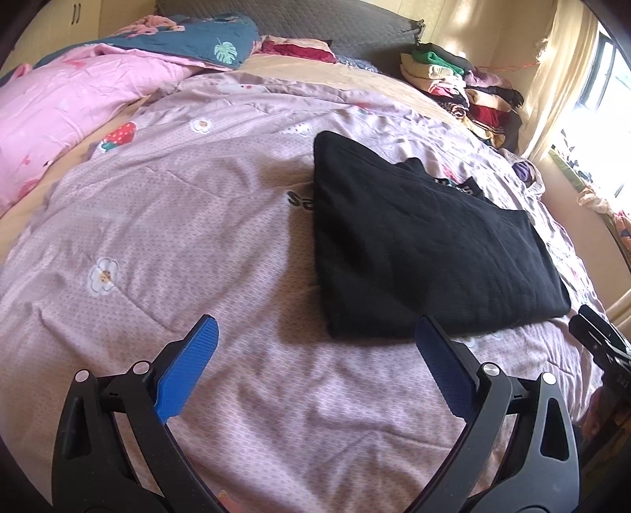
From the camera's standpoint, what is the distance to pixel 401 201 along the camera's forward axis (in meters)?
0.246

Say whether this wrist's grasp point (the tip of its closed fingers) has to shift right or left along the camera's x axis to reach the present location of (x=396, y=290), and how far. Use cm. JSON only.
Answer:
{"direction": "right", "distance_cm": 5.8}

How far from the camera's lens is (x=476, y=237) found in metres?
0.239

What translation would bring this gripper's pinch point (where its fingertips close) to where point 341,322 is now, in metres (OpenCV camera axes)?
(0.017, 0.009, 0.015)

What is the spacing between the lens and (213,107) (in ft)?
1.099

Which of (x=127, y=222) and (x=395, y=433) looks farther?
(x=127, y=222)

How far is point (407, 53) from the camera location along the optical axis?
1364mm

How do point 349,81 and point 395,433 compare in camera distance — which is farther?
point 349,81

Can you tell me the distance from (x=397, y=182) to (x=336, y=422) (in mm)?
249

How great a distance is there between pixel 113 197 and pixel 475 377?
0.302 meters

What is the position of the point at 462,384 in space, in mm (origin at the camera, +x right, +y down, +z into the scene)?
(50, 45, 63)

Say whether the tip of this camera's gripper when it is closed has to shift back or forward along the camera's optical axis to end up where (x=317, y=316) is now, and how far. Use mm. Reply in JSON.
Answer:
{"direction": "forward", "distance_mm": 32}

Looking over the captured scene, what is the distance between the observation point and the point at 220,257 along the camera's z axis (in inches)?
6.84

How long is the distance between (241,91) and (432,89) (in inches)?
58.01

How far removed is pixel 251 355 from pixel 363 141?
1.189 feet

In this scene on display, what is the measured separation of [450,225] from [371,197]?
0.098 meters

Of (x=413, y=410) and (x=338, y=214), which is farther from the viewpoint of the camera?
(x=338, y=214)

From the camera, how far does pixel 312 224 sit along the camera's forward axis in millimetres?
204

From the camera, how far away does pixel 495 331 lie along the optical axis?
0.184 metres

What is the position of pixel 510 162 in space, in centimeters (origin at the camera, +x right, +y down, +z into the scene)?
(136.3, -61.8, 119.6)

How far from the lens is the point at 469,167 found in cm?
46.9

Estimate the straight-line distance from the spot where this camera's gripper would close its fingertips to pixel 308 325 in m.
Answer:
0.030

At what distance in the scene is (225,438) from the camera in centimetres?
9.3

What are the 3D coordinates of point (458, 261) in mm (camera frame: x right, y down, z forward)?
(131, 9, 195)

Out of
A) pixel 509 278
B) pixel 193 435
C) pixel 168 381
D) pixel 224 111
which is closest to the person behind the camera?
pixel 168 381

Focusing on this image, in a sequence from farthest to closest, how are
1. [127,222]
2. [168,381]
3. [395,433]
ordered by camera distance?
[127,222] → [395,433] → [168,381]

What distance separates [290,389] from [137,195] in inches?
8.71
